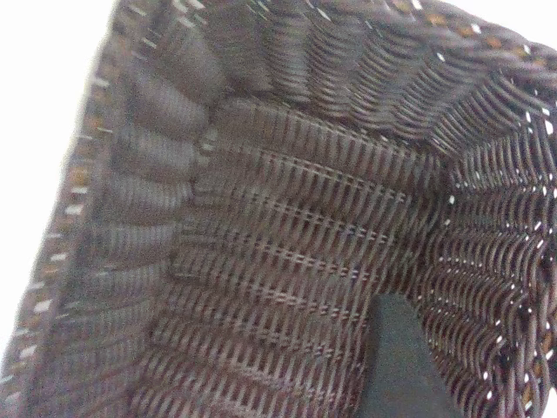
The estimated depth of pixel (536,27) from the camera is 0.341 m.
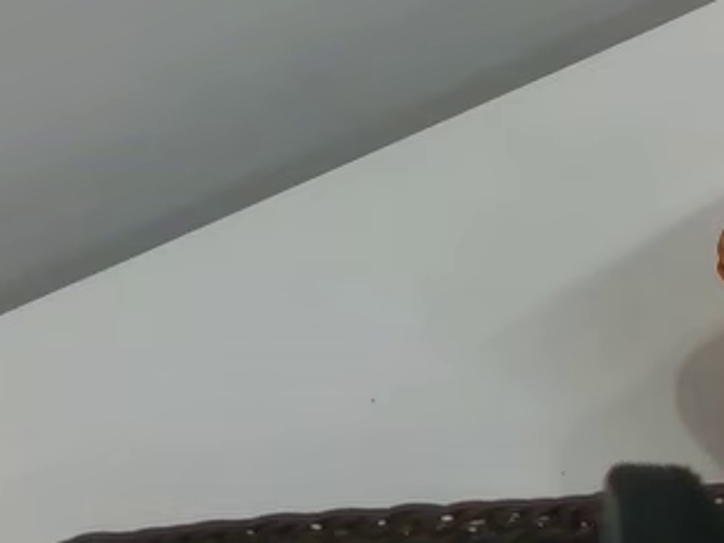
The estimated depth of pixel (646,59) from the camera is 0.768 m.
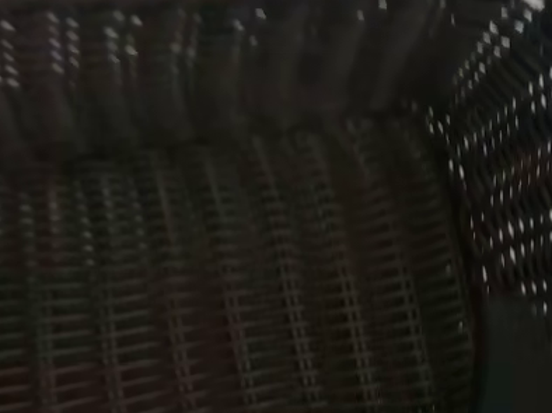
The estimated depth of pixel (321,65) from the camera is 0.329 m.
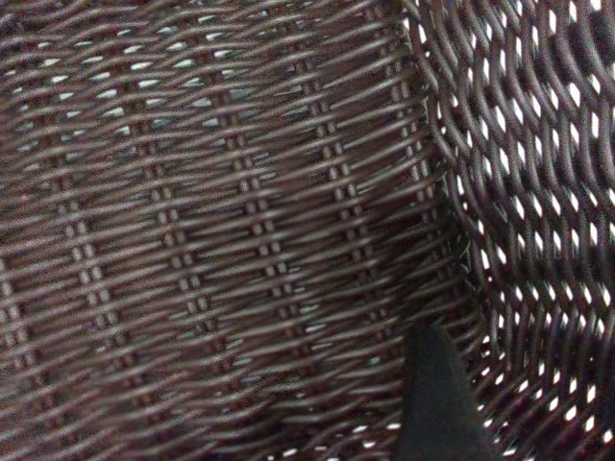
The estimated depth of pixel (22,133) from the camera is 0.184 m.
